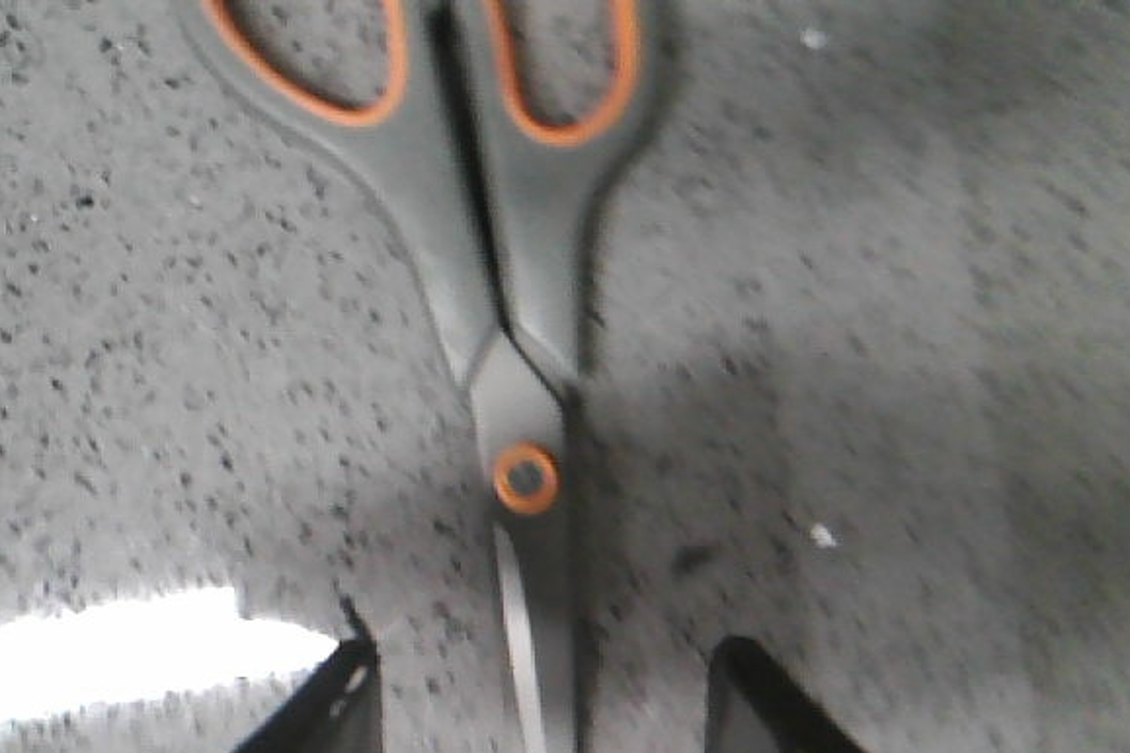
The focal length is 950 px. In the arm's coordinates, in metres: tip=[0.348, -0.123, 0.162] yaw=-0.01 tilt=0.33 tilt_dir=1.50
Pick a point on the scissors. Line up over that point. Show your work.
Scissors: at (504, 301)
Going straight down, the gripper lands at: (550, 620)
Gap right in the image ~ -0.007 m
Gap up in the image ~ 0.057 m
Image right, in the arm's axes = (cos(yaw), sin(yaw)) = (cos(-0.01), sin(-0.01)) = (1.000, -0.010)
Image up, in the arm's axes = (-sin(yaw), cos(yaw)) = (0.010, 1.000)
Move = gap right * image right + gap up * image up = -0.007 * (1.000, -0.010) + 0.057 * (0.010, 1.000) = (-0.006, 0.057) m
Goal = tip + move = (0.348, -0.123) + (-0.006, 0.057) = (0.342, -0.066) m
Length of the move = sqrt((-0.006)**2 + 0.057**2) = 0.057 m
Lined up before the move (within 0.02 m)? 0.057 >= 0.02, so no
